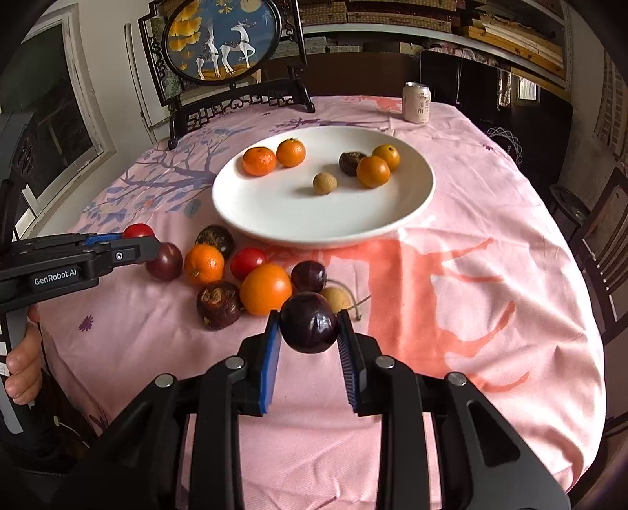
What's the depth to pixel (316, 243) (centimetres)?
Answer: around 18.1 centimetres
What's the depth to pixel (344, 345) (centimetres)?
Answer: around 9.4 centimetres
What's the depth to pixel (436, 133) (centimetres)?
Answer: around 36.9 centimetres
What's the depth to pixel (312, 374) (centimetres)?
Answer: around 14.9 centimetres
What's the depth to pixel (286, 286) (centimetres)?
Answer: around 17.2 centimetres
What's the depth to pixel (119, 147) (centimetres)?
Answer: around 98.0 centimetres
